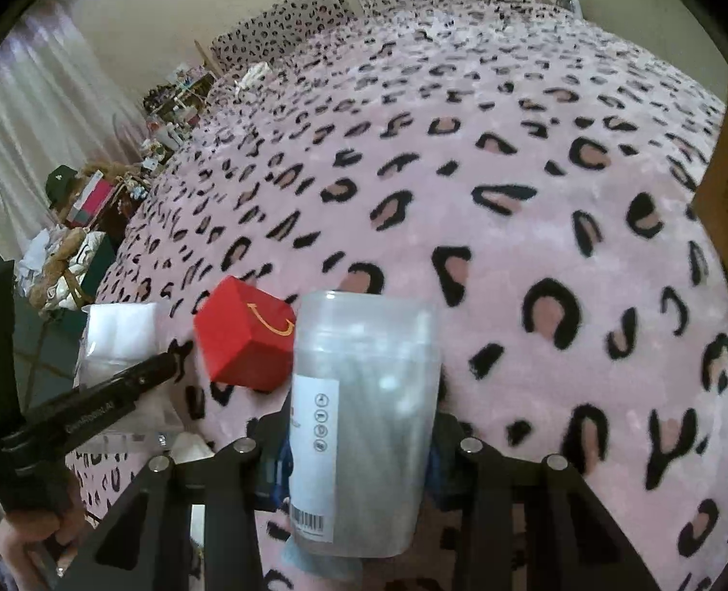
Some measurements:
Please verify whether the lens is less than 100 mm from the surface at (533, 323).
No
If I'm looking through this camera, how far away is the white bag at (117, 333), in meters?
0.15 m
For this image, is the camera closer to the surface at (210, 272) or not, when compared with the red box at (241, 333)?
No
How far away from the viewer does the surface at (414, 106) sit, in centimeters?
26 cm
